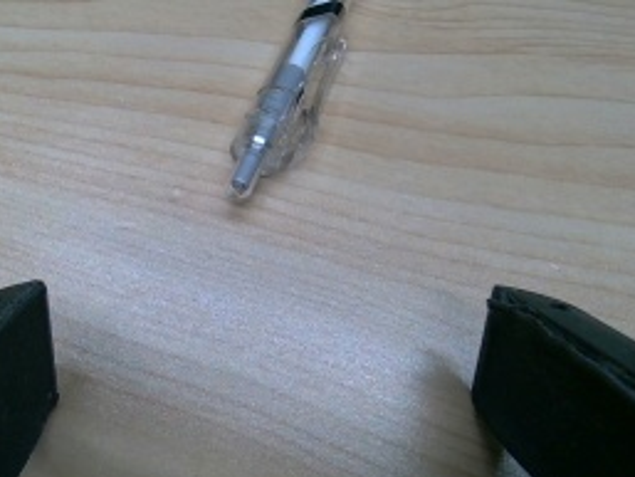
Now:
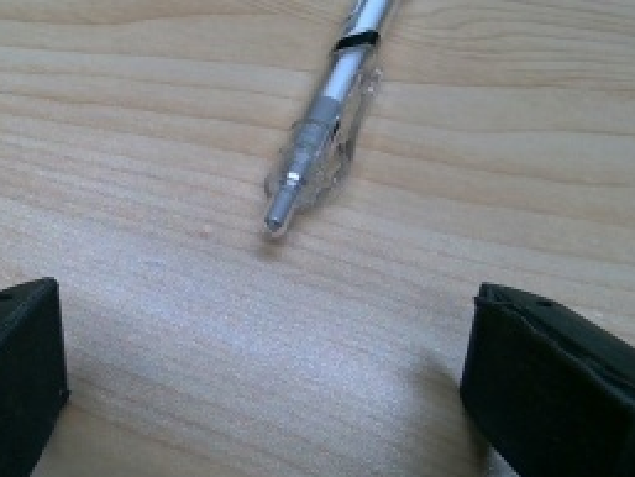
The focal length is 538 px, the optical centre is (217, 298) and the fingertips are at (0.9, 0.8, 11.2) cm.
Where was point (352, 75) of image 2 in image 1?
[316, 43]
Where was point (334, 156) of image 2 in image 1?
[299, 121]
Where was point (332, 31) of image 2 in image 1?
[298, 3]
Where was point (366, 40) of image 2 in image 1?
[330, 10]
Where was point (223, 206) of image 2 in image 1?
[192, 172]
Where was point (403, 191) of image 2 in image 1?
[368, 154]
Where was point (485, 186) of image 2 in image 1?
[447, 148]
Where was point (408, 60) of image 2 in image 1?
[373, 30]
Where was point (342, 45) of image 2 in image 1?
[306, 15]
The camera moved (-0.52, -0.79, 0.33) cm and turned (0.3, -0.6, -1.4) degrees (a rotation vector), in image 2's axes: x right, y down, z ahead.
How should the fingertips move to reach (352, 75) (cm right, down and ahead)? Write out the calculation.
Same point in image 1: (316, 43)
Lens distortion: small
Without the rotation = (316, 43) rotated by (-0.3, 0.6, 1.4) degrees = (328, 48)
Disparity in y = 48 - 75 = -27 px
Pixels from centre = 48 - 298 = -250 px
Depth = (focal length × move down - pixels from centre × move ahead) / disparity = (538 × (-0.79) - (-250) × 0.33) / (-27) = (-425.02 - (-82.5)) / (-27) = -342.52 / (-27) = 12.7 cm
Right of the camera = (x - centre x) × depth / focal length = (352 - 217) × 12.7 / 538 = 3.2 cm
Down from the camera = (y - centre y) × depth / focal length = (75 - 298) × 12.7 / 538 = -5.3 cm
From the fingertips = (right, down, depth) - fingertips = (3.2, -5.3, 12.7) - (0.9, 0.8, 11.2) = (2.3, -6.1, 1.5) cm
Between the fingers? no
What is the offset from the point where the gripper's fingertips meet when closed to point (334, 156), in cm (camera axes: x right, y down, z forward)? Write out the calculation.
Same point in image 1: (299, 121)
Lens distortion: small
Without the rotation = (299, 121) rotated by (-0.3, 0.6, 1.4) degrees = (309, 126)
Disparity in y = 126 - 156 = -30 px
Pixels from centre = 126 - 298 = -172 px
Depth = (focal length × move down - pixels from centre × move ahead) / disparity = (538 × (-0.79) - (-172) × 0.33) / (-30) = (-425.02 - (-56.76)) / (-30) = -368.26 / (-30) = 12.3 cm
Right of the camera = (x - centre x) × depth / focal length = (334 - 217) × 12.3 / 538 = 2.7 cm
Down from the camera = (y - centre y) × depth / focal length = (156 - 298) × 12.3 / 538 = -3.2 cm
From the fingertips = (right, down, depth) - fingertips = (2.7, -3.2, 12.3) - (0.9, 0.8, 11.2) = (1.8, -4.0, 1.1) cm
Between the fingers? no
